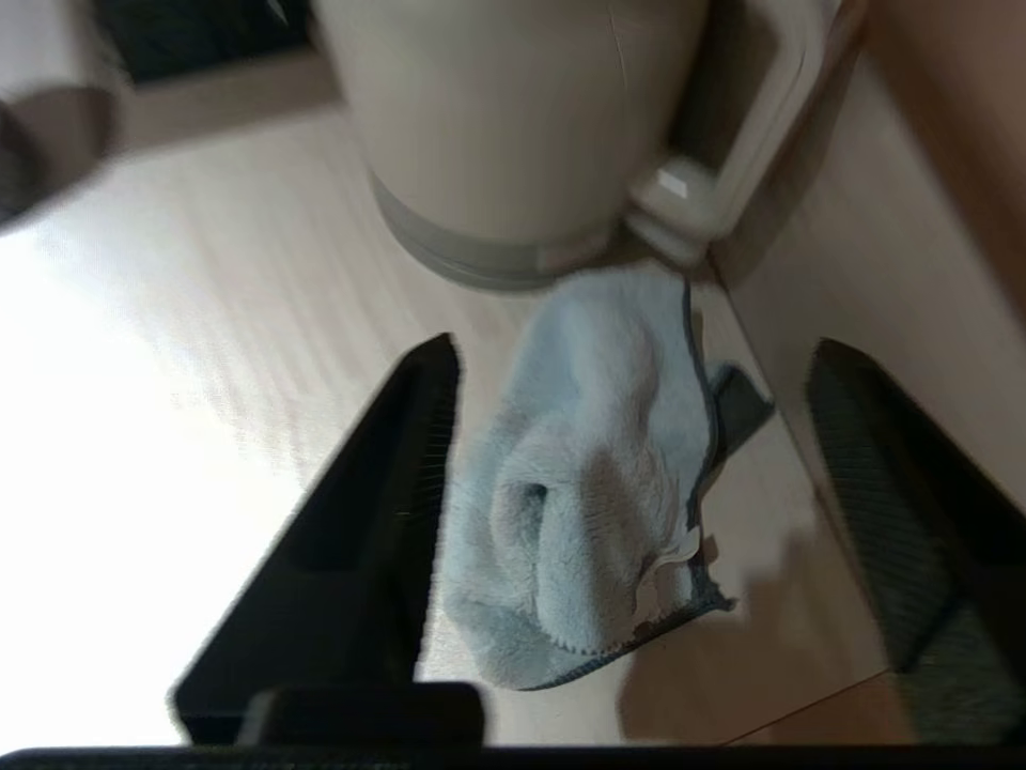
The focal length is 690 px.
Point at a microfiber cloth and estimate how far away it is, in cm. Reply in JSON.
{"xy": [573, 575], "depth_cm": 26.1}
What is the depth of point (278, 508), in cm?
31.6
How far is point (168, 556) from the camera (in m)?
0.307
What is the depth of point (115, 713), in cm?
28.5
